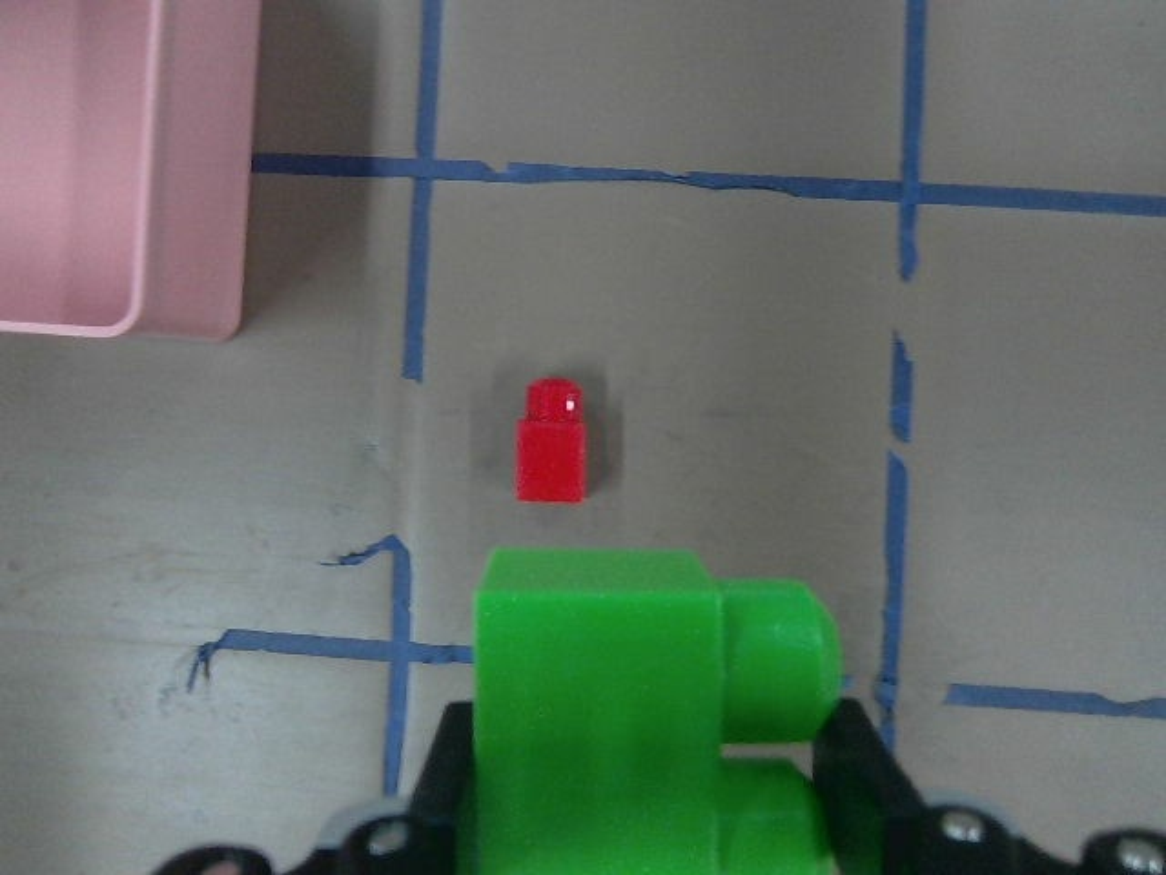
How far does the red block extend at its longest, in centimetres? The estimated length of the red block is 6 cm.
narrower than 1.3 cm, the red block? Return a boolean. False
